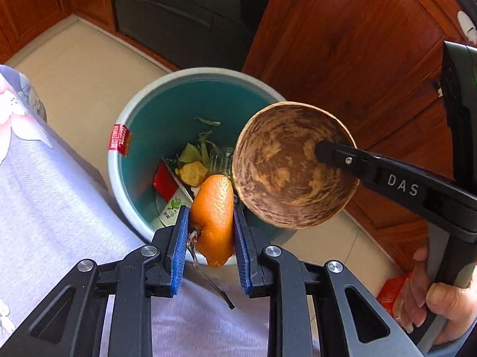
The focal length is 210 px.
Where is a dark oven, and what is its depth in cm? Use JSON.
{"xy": [188, 1], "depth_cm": 42.2}
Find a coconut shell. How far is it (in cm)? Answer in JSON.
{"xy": [286, 167], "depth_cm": 17.6}
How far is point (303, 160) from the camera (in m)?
0.171
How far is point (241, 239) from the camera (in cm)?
9.1
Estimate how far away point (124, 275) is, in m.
0.062
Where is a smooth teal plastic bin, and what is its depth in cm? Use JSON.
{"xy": [160, 117], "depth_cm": 28.5}
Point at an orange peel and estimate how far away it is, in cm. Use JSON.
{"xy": [215, 212], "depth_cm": 10.9}
